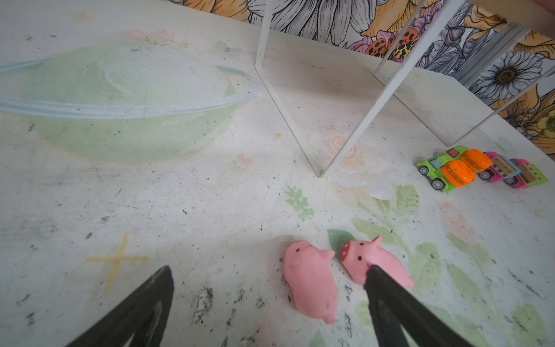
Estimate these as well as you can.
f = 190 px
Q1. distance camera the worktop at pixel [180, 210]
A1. about 5.9 inches

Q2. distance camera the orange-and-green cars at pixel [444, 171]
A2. about 9.6 inches

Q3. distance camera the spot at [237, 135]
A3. about 8.4 inches

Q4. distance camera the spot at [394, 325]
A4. about 3.2 inches

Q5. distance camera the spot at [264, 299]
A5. about 5.2 inches

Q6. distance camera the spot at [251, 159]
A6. about 7.9 inches

